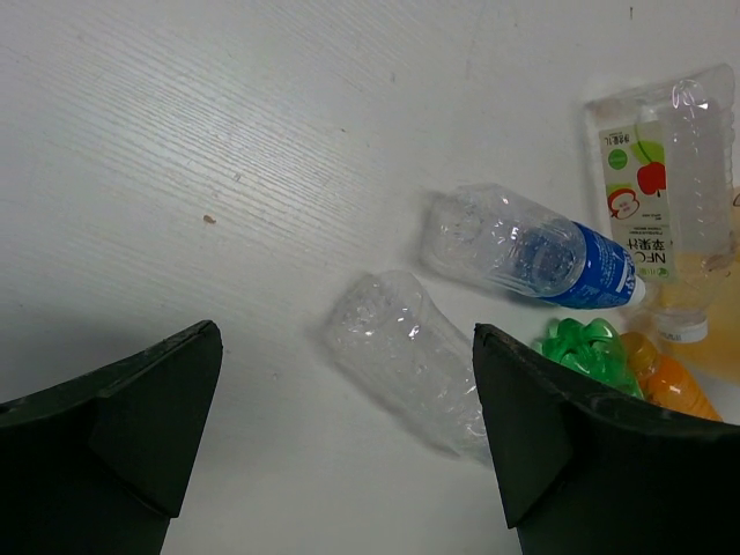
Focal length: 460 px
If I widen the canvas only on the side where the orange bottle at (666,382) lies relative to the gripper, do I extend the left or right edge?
right
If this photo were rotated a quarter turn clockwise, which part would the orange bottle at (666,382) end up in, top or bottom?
bottom
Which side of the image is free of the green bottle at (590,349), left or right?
left
